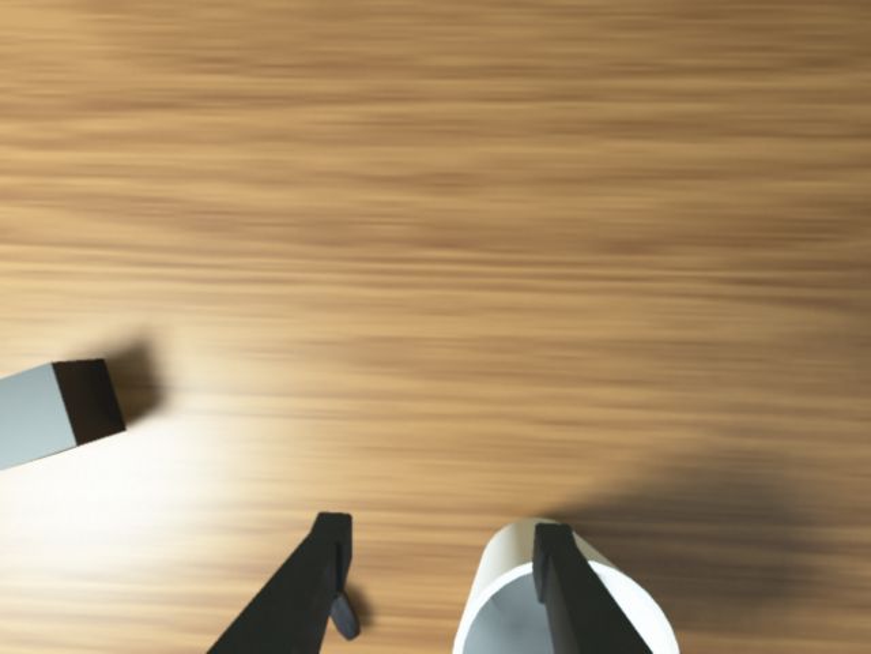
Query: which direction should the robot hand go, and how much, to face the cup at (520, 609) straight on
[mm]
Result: Right: 37 mm; down: 106 mm.
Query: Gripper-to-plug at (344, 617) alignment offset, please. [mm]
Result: Left: 50 mm; down: 108 mm.
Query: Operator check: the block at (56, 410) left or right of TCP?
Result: Left.
